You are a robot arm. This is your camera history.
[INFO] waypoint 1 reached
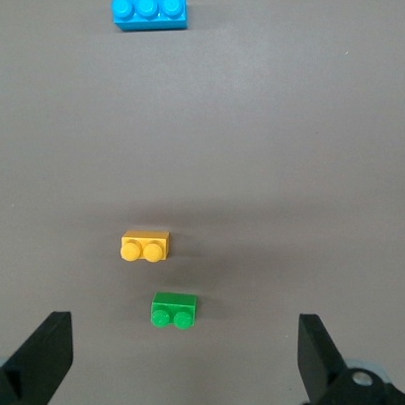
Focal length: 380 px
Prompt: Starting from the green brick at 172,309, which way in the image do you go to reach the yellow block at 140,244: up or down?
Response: Up.

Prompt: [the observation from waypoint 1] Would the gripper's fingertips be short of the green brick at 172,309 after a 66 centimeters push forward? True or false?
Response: False.

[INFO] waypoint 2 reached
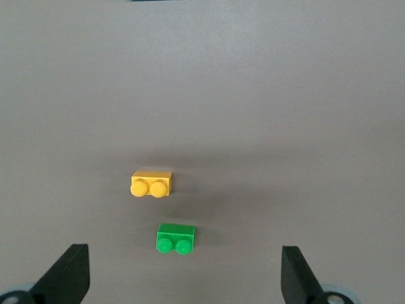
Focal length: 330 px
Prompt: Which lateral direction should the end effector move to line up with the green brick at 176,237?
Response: Left.

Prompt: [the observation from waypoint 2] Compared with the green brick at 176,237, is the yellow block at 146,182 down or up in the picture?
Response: Up.

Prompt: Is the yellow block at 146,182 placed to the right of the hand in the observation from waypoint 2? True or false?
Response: False.

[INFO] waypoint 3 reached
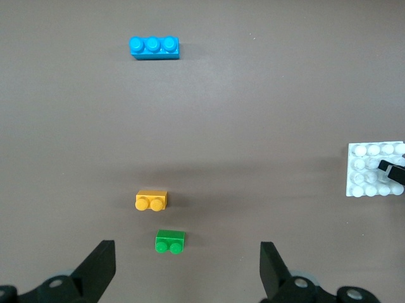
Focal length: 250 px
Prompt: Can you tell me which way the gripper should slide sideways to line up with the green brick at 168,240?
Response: Left.

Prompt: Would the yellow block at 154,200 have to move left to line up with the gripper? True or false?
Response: False.

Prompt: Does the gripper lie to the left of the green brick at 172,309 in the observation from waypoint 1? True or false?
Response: False.

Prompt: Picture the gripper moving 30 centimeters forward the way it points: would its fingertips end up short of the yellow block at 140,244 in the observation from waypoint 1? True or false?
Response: True.

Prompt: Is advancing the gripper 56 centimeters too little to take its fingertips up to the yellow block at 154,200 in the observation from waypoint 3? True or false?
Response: False.

